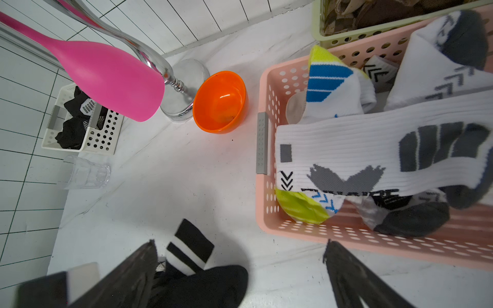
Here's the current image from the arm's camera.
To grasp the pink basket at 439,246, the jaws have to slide right.
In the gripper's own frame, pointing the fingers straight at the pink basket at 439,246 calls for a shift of 0.187 m right and 0.057 m down.
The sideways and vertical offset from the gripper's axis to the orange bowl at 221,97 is 0.039 m left and 0.026 m up.
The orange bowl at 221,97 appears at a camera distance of 0.350 m.
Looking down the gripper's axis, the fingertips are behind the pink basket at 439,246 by 0.048 m.
